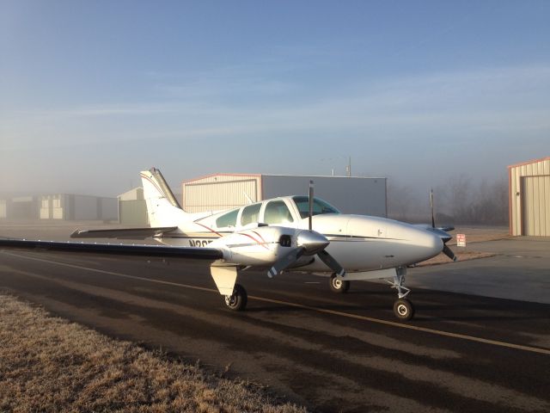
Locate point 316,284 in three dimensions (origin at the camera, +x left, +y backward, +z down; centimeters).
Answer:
(-135, -1449, 251)

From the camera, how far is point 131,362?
21.8ft

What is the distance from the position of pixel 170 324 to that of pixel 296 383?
13.5 ft

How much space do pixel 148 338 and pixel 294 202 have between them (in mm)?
4746

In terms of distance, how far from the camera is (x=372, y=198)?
152ft

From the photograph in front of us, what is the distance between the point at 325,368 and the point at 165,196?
11.9 meters

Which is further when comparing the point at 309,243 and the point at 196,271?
the point at 196,271

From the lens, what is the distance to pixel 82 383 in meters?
5.84

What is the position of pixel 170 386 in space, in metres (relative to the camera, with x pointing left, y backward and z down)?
(1.32, -5.67, 2.28)

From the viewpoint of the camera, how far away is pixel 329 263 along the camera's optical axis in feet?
32.1

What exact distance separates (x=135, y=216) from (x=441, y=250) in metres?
59.4

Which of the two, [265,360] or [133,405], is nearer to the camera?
[133,405]

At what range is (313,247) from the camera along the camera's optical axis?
29.4 ft

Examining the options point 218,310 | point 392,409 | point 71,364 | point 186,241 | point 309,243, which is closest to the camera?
point 392,409

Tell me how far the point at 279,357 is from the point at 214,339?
5.29ft

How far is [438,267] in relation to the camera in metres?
17.9

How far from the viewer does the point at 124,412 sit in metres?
4.91

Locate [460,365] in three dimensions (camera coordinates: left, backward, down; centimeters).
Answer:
(-268, -649, 230)

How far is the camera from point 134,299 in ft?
39.3

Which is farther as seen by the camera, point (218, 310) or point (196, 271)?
point (196, 271)

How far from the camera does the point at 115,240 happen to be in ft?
119

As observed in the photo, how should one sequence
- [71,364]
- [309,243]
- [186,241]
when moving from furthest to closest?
[186,241] → [309,243] → [71,364]

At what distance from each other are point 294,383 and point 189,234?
900 centimetres
